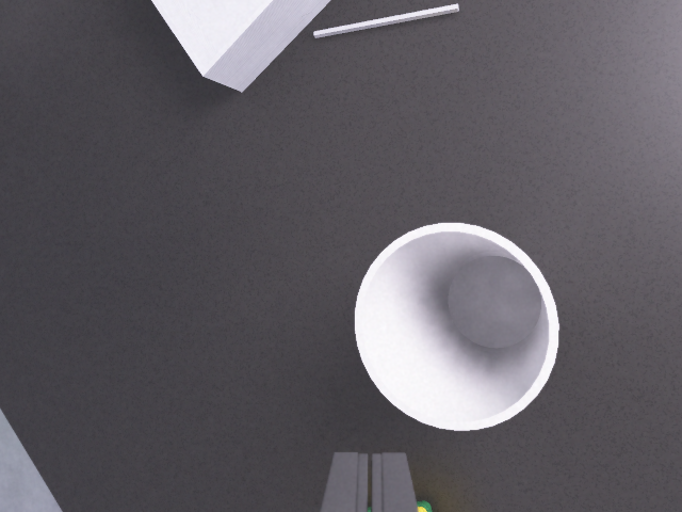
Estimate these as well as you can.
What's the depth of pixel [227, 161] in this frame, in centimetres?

35.2 cm.

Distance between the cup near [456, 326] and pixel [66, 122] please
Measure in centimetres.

30.7 cm.

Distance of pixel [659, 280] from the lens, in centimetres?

25.3 cm.

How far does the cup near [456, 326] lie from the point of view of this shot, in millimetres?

289 mm.

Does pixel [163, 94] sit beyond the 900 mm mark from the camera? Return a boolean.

False

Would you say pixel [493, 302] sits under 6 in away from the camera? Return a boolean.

False

